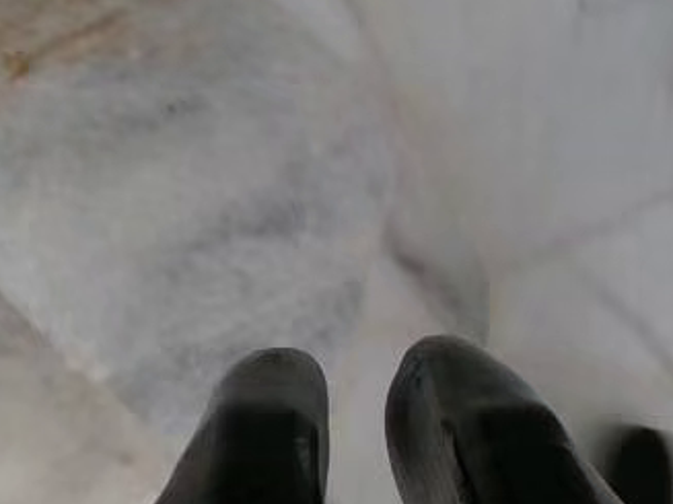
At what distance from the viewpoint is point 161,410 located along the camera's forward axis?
630 millimetres

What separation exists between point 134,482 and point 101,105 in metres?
0.297

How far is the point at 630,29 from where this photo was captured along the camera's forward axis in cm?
72.5

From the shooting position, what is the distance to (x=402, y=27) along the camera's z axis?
70.2 cm

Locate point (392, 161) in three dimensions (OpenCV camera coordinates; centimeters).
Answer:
(4.4, -7.1, 68.2)

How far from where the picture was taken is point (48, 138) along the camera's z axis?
65.6 cm

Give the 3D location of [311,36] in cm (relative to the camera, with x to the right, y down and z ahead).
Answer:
(-2.1, -17.4, 69.2)

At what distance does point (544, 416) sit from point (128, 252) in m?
0.597

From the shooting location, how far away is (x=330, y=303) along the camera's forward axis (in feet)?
2.156

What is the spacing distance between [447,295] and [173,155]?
24.4 cm

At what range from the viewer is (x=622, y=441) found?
66.1 cm

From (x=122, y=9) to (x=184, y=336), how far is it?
0.884ft

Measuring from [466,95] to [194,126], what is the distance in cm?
22.2

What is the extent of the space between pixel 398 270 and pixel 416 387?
0.586 m

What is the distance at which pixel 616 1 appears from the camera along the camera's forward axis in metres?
0.729

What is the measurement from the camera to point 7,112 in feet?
2.153

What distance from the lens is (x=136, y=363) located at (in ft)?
2.079

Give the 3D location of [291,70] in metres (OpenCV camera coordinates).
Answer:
(-0.037, -0.145, 0.685)
